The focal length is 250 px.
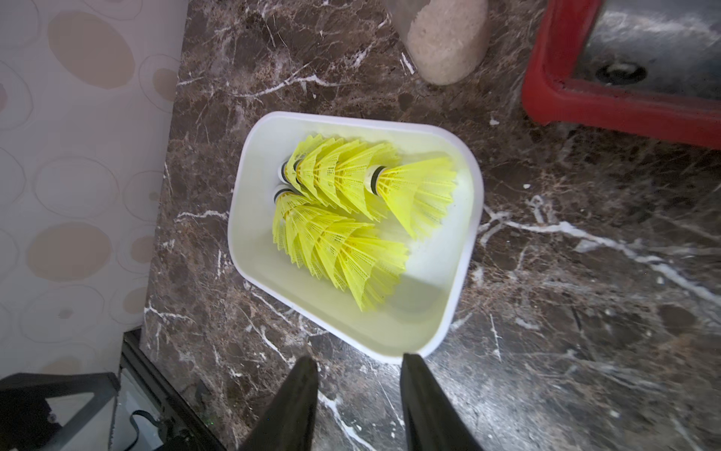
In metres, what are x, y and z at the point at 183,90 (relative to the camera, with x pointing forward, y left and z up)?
(0.471, 0.330, 0.233)

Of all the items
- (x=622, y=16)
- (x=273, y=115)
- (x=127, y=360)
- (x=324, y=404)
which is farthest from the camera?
(x=127, y=360)

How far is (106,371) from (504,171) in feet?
2.704

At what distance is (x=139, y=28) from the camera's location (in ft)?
1.568

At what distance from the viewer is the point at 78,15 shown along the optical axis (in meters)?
0.415

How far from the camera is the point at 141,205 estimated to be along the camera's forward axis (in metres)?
0.537

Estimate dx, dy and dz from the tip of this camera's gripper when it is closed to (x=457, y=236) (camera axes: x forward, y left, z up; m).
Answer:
(0.127, -0.086, 0.041)

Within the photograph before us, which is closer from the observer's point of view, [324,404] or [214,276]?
[324,404]

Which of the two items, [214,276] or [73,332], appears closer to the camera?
[214,276]

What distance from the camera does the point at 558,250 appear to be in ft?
0.621

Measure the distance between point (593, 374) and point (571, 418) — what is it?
1.38 inches

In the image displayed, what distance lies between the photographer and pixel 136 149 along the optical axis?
1.675 ft

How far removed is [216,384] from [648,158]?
1.784ft

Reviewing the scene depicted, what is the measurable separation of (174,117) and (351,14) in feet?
1.315

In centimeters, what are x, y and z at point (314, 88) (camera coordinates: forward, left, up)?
(31.3, 5.6, 15.7)

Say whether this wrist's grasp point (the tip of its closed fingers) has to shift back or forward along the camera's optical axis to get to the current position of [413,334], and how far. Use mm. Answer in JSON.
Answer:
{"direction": "forward", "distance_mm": 115}

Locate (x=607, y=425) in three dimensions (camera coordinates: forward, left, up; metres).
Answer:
(0.173, -0.170, -0.129)

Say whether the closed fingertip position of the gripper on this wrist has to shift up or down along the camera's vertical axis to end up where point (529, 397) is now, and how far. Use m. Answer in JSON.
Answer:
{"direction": "down", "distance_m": 0.074}

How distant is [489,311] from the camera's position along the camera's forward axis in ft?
0.691

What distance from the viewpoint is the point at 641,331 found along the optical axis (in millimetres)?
166

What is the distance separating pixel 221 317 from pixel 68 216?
1.145 feet

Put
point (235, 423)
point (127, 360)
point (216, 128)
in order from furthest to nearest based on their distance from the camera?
1. point (127, 360)
2. point (216, 128)
3. point (235, 423)

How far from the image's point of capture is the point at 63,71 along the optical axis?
414 millimetres

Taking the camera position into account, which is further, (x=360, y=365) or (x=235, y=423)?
(x=235, y=423)

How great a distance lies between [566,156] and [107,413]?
93.1 centimetres

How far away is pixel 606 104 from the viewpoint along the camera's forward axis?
148 millimetres

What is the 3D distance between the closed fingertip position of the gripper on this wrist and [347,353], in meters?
0.199
